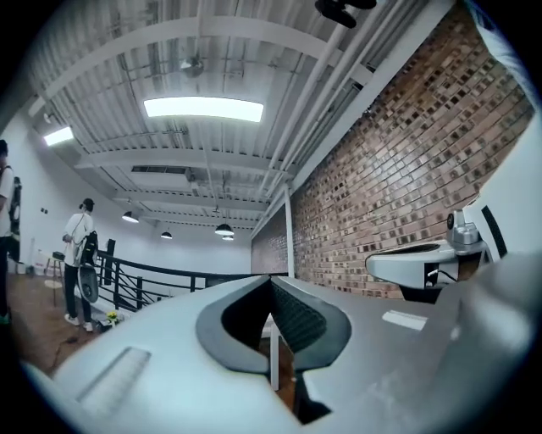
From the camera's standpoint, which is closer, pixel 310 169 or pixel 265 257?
pixel 310 169

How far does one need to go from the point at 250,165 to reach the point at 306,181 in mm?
984

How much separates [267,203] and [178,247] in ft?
13.802

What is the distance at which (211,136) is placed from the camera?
1764 millimetres

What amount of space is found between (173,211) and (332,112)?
582.1cm

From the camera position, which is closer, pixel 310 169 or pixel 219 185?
pixel 310 169

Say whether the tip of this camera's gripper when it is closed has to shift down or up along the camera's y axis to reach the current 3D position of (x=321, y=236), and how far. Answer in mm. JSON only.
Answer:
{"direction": "down", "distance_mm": 218}

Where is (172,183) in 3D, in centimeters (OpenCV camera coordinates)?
(-209.8, -65.1, 228.2)

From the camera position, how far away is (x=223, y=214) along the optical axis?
15.107 feet

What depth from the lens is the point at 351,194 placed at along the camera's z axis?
107.3 centimetres

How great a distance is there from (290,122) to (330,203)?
1011mm

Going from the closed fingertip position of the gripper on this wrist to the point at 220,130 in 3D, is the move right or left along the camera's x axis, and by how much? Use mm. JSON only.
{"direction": "left", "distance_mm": 792}

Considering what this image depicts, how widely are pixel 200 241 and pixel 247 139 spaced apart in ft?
15.566

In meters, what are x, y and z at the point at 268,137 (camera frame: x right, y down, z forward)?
(-0.044, -1.225, 1.875)

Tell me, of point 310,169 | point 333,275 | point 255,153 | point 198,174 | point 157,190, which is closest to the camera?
point 333,275

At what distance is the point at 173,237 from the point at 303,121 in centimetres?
610.2

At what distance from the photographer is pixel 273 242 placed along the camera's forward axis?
3.181 metres

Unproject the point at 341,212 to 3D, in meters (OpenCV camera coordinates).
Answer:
(0.700, -0.019, 1.188)

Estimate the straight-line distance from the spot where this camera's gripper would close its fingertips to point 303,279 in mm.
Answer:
1883

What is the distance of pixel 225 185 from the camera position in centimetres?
266.4

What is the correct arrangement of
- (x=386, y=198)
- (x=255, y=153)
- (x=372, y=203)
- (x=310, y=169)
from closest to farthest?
(x=386, y=198), (x=372, y=203), (x=310, y=169), (x=255, y=153)

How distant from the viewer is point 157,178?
2.075 metres

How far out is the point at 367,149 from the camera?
894mm

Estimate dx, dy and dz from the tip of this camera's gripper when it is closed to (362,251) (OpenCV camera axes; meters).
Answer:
(0.741, 0.254, 0.804)

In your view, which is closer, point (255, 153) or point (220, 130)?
point (220, 130)

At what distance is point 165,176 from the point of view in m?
2.074

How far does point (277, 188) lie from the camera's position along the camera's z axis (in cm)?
308.0
